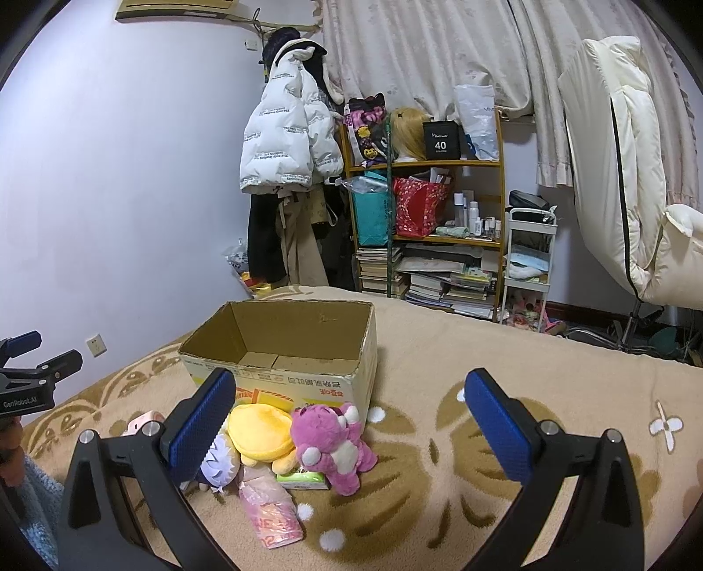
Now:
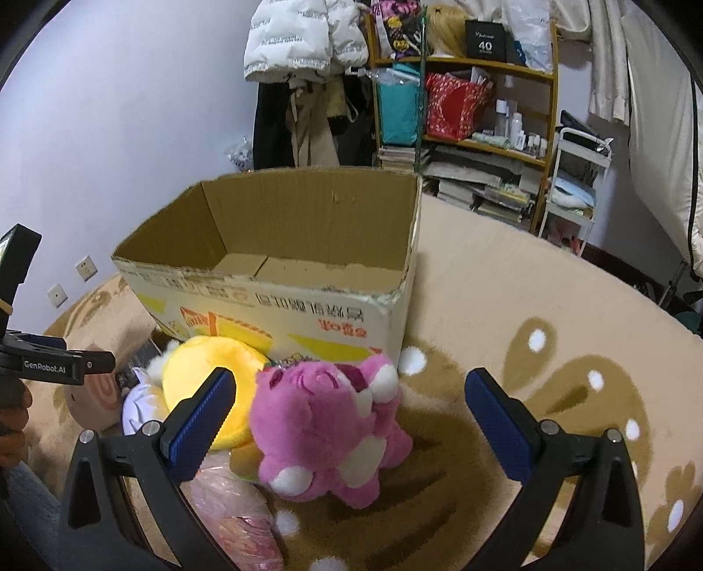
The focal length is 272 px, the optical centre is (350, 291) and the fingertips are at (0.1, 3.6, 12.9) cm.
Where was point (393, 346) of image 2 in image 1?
[359, 402]
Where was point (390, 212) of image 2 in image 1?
[356, 326]
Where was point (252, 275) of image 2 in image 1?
[271, 366]
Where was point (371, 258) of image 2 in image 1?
[348, 355]
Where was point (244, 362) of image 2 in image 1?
[277, 416]
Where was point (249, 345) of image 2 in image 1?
[278, 408]
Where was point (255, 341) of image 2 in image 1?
[282, 405]
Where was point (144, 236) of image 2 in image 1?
[197, 339]
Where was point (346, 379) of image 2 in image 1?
[333, 410]
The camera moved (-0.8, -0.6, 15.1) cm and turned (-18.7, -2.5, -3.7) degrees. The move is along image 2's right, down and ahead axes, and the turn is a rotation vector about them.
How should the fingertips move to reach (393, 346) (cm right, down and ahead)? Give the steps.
In image 1: (359, 402)
Lens distortion: too large to triangulate
Depth ~ 14.8 cm
Right of the camera = (x - centre x) * depth / focal length = (393 - 350) * 14.8 / 272 = 2.3 cm
Down from the camera = (y - centre y) * depth / focal length = (346 - 291) * 14.8 / 272 = 3.0 cm
Offset = (right, down, depth) - fingertips = (2.3, 3.0, 14.8) - (0.1, 3.6, 12.9) = (2.2, -0.6, 1.9) cm
Between the fingers? no
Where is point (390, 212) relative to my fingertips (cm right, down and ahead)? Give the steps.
In image 1: (356, 326)
Lens distortion: too large to triangulate
Depth ~ 23.4 cm
Right of the camera ~ 3.5 cm
Down from the camera ~ -7.1 cm
Offset = (right, down, depth) - fingertips = (3.5, -7.1, 23.4) - (0.1, 3.6, 12.9) = (3.4, -10.7, 10.5) cm
Between the fingers? no
